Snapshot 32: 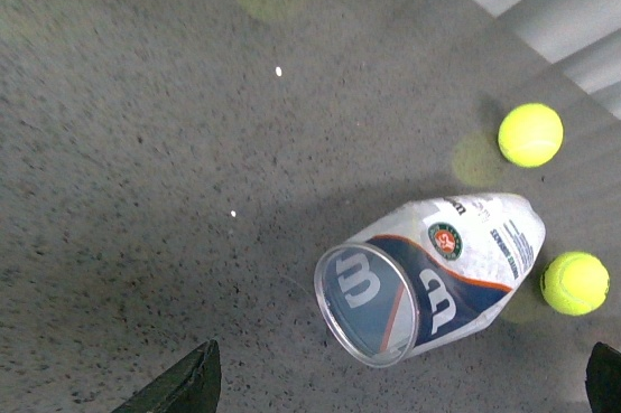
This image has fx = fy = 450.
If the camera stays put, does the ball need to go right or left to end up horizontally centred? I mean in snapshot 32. Left.
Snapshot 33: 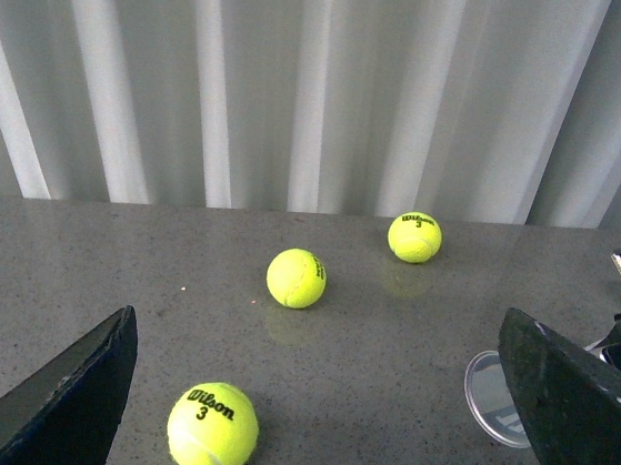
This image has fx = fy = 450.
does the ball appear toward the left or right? Left.
